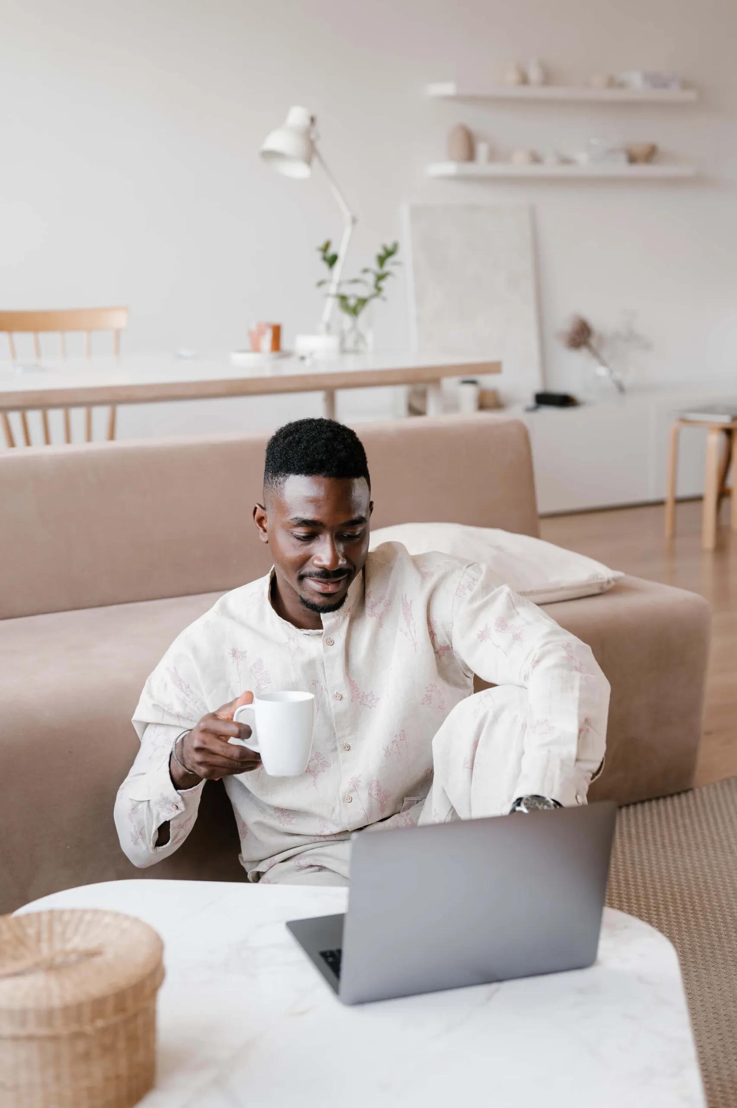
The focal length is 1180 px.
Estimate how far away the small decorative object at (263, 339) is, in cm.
375.0
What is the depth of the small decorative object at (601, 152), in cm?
562.1
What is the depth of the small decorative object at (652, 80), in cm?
564.5
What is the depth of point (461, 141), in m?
5.277
